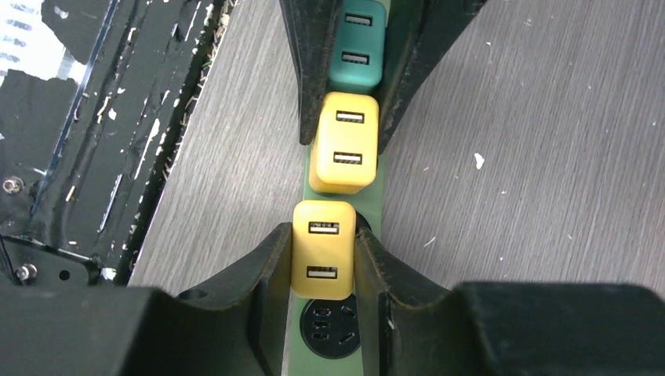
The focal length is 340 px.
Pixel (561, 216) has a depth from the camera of 23 cm.
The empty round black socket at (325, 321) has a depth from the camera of 18 cm.
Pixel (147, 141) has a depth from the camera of 22 cm.
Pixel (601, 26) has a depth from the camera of 24 cm.
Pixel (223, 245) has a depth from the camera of 22 cm.
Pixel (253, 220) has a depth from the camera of 22 cm.
